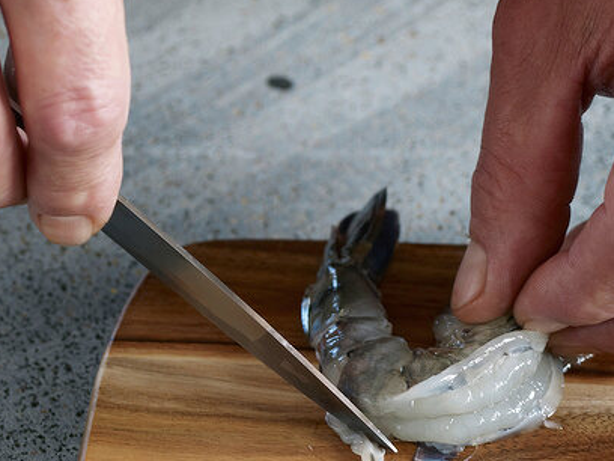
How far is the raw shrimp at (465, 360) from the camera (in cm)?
67.3
